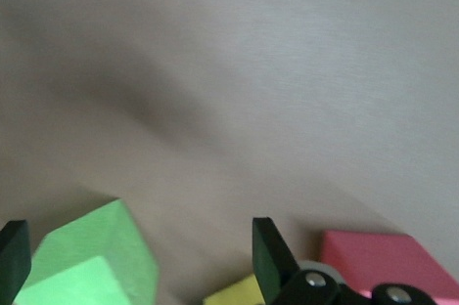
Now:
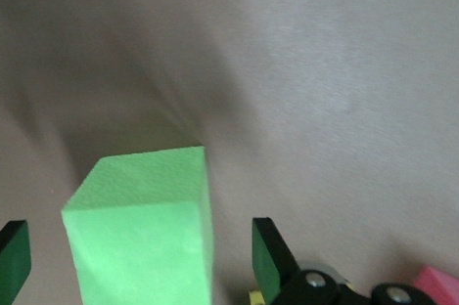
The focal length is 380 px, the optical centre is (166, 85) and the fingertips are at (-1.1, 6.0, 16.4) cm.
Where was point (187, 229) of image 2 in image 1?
[103, 276]
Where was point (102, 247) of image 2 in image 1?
out of view
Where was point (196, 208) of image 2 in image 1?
[103, 259]
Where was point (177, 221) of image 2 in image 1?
[94, 273]
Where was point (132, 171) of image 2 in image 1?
[65, 240]
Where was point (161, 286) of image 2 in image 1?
out of view
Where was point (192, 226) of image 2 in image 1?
[106, 273]
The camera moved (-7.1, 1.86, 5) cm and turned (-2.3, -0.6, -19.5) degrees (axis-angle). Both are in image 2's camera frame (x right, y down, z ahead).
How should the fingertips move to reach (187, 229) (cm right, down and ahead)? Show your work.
Same point in image 1: (103, 276)
Lens distortion: small
Corrected for the turn = (103, 276) rotated by (2.3, 0.6, 19.5) degrees = (52, 227)
Shift in x = 52 - 187 = -135 px
Pixels from centre = 52 - 166 = -114 px
Depth = (focal length * move right - pixels from centre * move ahead) / shift = (380 * (-7.1) - (-114) * 5) / (-135) = (-2698 - (-570)) / (-135) = -2128 / (-135) = 15.8 cm
Right of the camera = (x - centre x) * depth / focal length = (187 - 166) * 15.8 / 380 = 0.9 cm
Down from the camera = (y - centre y) * depth / focal length = (229 - 85) * 15.8 / 380 = 6.0 cm
From the fingertips = (right, down, depth) - fingertips = (0.9, 6.0, 15.8) - (-1.1, 6.0, 16.4) = (2.0, 0.0, -0.6) cm
If I closed now, would that point be between the fingertips? yes
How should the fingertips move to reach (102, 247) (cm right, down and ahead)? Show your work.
Same point in image 1: out of view, so can't triangulate
Depth by eye ≈ 16.1 cm
Right of the camera = (x - centre x) * depth / focal length = (102 - 166) * 16.1 / 380 = -2.7 cm
Down from the camera = (y - centre y) * depth / focal length = (247 - 85) * 16.1 / 380 = 6.9 cm
From the fingertips = (right, down, depth) - fingertips = (-2.7, 6.9, 16.1) - (-1.1, 6.0, 16.4) = (-1.6, 0.9, -0.3) cm
If I closed now, would that point be between the fingertips? yes
